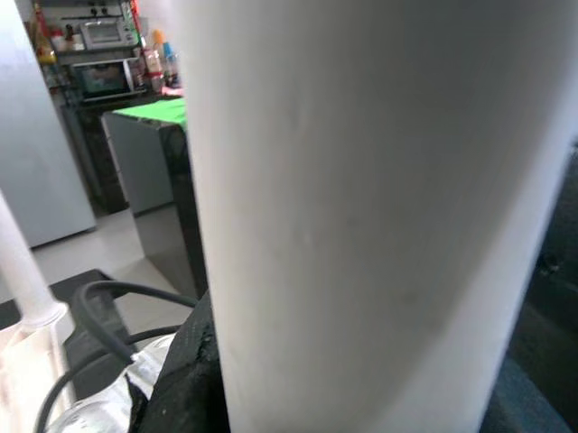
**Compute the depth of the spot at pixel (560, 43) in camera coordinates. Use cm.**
4.5

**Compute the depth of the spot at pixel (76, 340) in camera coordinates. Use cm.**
45.4

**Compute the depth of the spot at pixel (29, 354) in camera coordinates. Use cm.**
44.8

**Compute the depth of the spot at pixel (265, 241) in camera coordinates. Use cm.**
5.5

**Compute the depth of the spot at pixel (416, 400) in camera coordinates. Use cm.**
6.1

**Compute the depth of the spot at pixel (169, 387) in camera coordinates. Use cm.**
6.3

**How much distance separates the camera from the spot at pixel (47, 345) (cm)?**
45.4

